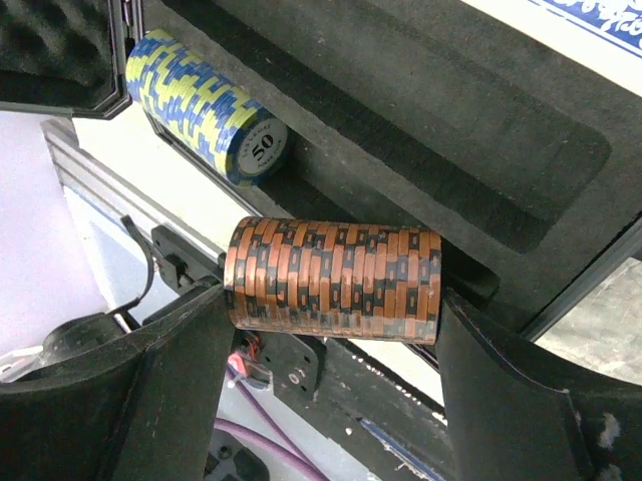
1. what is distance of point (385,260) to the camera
13.6 cm or so.
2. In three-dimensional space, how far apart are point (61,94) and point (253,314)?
~16.7 cm
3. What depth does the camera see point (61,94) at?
22.6 cm or so.
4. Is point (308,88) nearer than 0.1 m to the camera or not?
Nope
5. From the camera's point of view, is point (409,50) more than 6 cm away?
Yep
